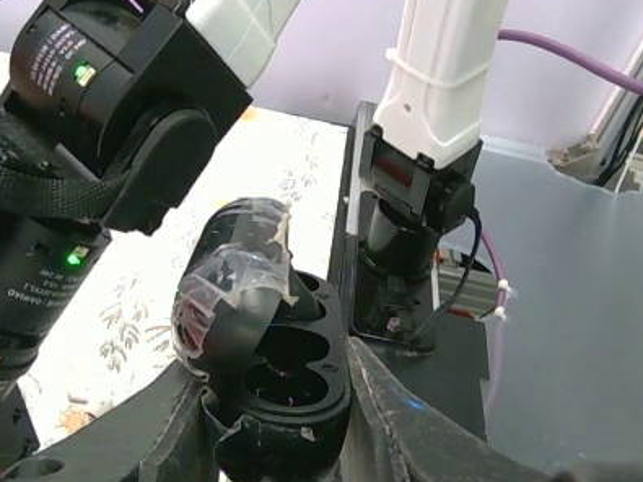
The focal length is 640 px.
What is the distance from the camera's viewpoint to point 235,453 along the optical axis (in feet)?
0.28

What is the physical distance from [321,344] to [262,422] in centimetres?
2.9

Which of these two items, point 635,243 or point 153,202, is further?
point 635,243

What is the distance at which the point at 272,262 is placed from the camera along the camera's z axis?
0.354ft

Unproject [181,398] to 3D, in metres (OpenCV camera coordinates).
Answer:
(-0.022, 0.025, 0.098)

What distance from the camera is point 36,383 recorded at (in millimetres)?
416

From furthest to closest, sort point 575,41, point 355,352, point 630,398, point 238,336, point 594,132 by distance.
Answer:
point 594,132, point 575,41, point 630,398, point 355,352, point 238,336

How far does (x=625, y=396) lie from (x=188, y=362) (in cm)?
51.0

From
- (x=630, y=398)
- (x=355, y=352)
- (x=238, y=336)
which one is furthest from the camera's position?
(x=630, y=398)

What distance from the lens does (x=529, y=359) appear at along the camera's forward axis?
1.758 ft

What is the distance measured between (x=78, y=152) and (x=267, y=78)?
583 millimetres

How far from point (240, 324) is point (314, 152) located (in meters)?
0.62

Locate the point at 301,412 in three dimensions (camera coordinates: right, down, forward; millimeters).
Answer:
(-3, 28, 101)

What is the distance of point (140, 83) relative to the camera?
216 mm

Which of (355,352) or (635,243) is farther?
(635,243)

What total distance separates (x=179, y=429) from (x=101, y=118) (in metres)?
0.16

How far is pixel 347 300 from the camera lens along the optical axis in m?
0.53

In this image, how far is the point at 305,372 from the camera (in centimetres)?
11.5

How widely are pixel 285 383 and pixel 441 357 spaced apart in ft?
1.38

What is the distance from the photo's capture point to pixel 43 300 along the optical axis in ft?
0.80

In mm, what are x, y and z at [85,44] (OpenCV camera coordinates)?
(-84, -70, 225)

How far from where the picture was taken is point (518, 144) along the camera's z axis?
0.81 metres

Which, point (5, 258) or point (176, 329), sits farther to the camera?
point (5, 258)
